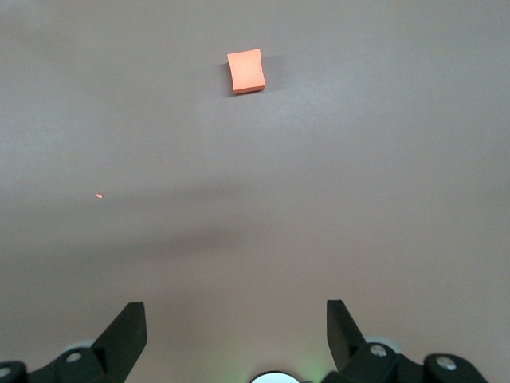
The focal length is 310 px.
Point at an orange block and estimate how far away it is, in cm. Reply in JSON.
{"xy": [247, 72], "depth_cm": 55.9}
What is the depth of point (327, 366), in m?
0.73
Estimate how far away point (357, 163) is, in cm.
64.2
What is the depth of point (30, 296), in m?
0.69
